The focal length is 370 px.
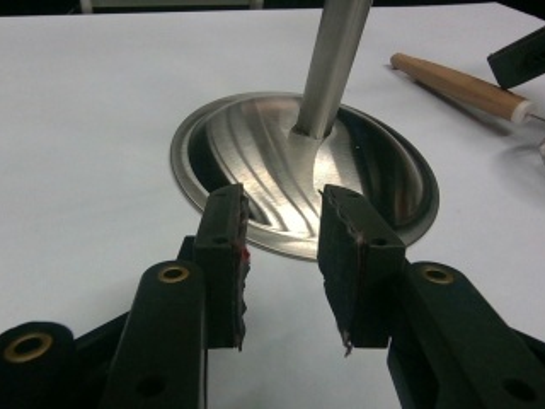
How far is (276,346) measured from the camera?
0.417 feet

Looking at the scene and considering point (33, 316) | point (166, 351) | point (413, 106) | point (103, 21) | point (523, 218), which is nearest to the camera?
point (166, 351)

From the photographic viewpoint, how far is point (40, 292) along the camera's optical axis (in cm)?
12.6

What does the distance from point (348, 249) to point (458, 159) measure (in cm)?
18.9

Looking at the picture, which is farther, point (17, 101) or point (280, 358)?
point (17, 101)

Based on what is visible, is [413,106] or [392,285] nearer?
[392,285]

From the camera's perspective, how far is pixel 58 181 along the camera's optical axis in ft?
0.548

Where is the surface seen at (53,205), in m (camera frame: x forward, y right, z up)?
(0.156, -0.096, 0.000)

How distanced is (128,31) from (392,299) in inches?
12.61

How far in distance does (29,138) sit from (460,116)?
0.287m

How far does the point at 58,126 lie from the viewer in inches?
7.76

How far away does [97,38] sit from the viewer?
11.38 inches

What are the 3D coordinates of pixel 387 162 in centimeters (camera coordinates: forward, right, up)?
(21.3, 6.4, 2.4)

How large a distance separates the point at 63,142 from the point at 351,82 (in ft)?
0.705

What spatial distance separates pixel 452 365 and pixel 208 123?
0.602 ft

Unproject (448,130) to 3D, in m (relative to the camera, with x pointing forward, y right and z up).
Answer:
(0.264, 0.122, 0.052)

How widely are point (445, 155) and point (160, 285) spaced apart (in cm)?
22.2

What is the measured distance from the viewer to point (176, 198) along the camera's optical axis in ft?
0.564

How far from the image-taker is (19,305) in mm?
121

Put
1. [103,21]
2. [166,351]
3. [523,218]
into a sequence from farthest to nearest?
[103,21]
[523,218]
[166,351]

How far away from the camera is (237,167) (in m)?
0.187

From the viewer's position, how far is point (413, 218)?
0.606 ft

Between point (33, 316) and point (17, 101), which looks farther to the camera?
point (17, 101)
